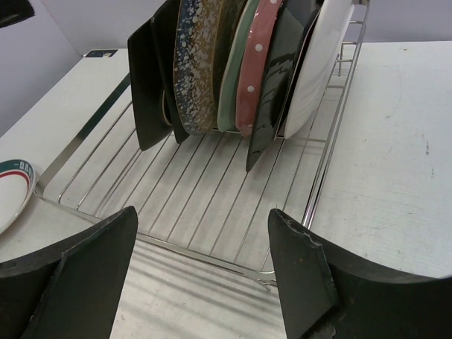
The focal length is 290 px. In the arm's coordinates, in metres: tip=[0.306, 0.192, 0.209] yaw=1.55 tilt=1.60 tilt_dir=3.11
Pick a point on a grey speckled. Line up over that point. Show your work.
Grey speckled: at (199, 15)
Spot straight below the gripper: (263, 320)
Error right in the picture ≈ 0.002 m
Error up in the picture ≈ 0.183 m
Picture right, in the arm's axes = (cos(yaw), sin(yaw)) = (cos(1.55), sin(1.55)) = (0.021, 1.000)
Picture up, in the arm's axes = (-sin(yaw), cos(yaw)) = (-1.000, 0.021)
Move = error right × picture right + error up × picture up = 0.002 × (0.021, 1.000) + 0.183 × (-1.000, 0.021) = (-0.183, 0.006) m
New position = tip + move = (0.306, 0.192) + (-0.183, 0.006) = (0.123, 0.198) m
Length of the move = √((-0.183)² + 0.006²) = 0.183 m
Already lined up (within 0.02 m)? 0.183 ≥ 0.02, so no
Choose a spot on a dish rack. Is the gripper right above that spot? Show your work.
Dish rack: at (202, 208)
Spot straight below the gripper: (263, 320)
Error right in the picture ≈ -0.067 m
Error up in the picture ≈ 0.145 m
Picture right, in the arm's axes = (cos(yaw), sin(yaw)) = (cos(1.55), sin(1.55)) = (0.021, 1.000)
Picture up, in the arm's axes = (-sin(yaw), cos(yaw)) = (-1.000, 0.021)
Move = error right × picture right + error up × picture up = -0.067 × (0.021, 1.000) + 0.145 × (-1.000, 0.021) = (-0.146, -0.064) m
New position = tip + move = (0.306, 0.192) + (-0.146, -0.064) = (0.160, 0.128) m
Length of the move = √((-0.146)² + (-0.064)²) = 0.159 m
Lined up (within 0.02 m)? 0.159 ≥ 0.02, so no
